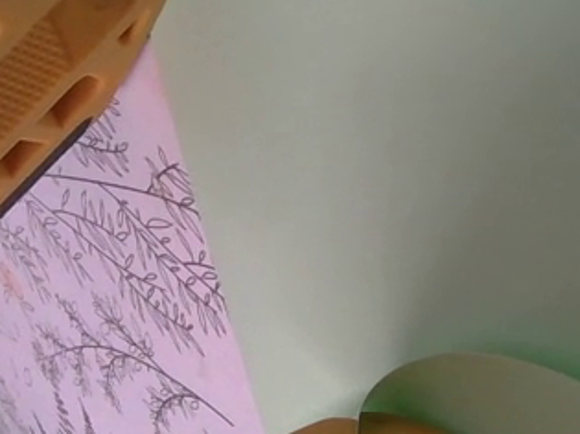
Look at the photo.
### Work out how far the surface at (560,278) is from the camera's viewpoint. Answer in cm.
7.0

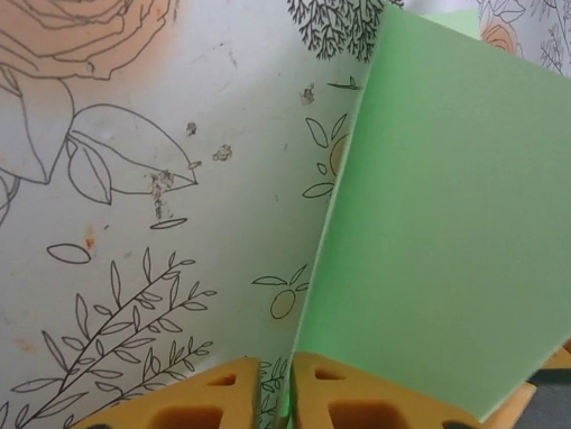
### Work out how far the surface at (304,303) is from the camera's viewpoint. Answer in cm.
12.1

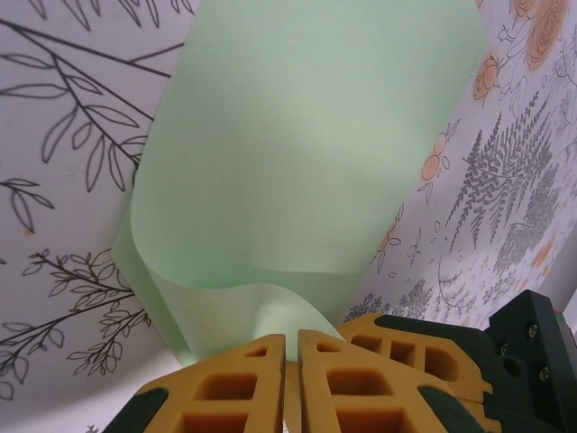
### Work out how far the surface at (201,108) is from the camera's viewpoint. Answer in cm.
7.1

